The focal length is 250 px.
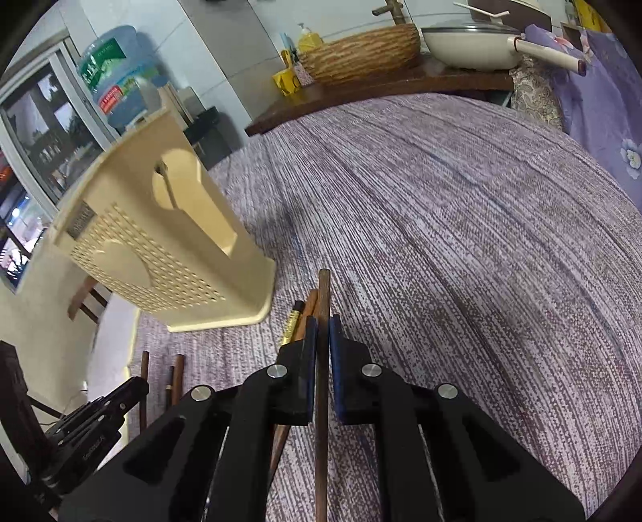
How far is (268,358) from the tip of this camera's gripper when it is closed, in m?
0.06

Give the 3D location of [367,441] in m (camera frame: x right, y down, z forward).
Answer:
(0.024, 0.096, 0.103)

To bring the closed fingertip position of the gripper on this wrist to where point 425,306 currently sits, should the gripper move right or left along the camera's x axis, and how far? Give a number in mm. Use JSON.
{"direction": "right", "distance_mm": 62}

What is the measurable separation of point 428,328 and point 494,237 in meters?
0.08

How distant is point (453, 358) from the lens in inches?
4.45

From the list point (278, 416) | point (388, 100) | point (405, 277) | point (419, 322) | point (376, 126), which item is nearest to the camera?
point (278, 416)

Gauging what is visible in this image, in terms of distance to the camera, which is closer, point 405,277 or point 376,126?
point 405,277

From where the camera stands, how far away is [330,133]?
13.96 inches

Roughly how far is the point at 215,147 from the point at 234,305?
2.599 ft

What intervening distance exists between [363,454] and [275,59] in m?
1.19

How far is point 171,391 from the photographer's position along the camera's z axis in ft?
0.54

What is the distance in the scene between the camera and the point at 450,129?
0.25m

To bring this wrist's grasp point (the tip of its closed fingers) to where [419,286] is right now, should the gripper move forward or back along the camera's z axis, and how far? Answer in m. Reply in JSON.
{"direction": "forward", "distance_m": 0.019}

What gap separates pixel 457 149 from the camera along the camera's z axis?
21.9 cm

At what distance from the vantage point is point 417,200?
196mm

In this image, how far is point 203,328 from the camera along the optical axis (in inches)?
7.74

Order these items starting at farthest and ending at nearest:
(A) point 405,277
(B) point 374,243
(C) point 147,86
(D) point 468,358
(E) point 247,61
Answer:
1. (E) point 247,61
2. (C) point 147,86
3. (B) point 374,243
4. (A) point 405,277
5. (D) point 468,358

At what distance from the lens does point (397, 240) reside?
179 mm

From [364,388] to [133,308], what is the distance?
0.36 m

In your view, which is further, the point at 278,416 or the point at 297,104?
the point at 297,104

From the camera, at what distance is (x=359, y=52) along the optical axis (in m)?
0.44

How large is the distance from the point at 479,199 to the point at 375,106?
30.4 centimetres

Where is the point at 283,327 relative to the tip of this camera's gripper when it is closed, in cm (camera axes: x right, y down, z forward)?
(-2.8, 1.2, 4.1)

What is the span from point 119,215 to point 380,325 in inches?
6.33

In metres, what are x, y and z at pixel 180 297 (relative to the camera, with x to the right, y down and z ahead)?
(-0.104, 0.028, 0.161)

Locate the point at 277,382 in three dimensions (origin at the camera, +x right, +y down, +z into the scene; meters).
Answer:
(-0.014, 0.039, 0.070)

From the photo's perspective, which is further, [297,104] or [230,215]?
[297,104]
